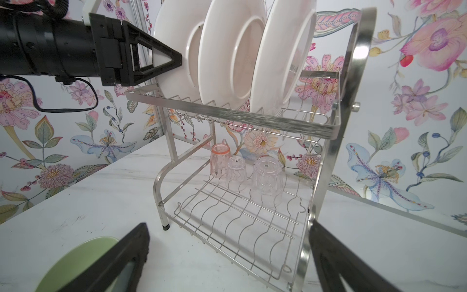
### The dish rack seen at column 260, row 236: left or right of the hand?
Right.

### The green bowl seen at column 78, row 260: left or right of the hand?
Left.

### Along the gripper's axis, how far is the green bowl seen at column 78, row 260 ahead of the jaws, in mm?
110 millimetres.

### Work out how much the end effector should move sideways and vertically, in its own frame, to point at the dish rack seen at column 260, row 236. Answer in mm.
83 millimetres right, 287 millimetres down.

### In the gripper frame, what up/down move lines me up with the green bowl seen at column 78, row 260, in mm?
226 millimetres down.

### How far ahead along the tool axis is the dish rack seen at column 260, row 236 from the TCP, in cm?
18.8 centimetres.

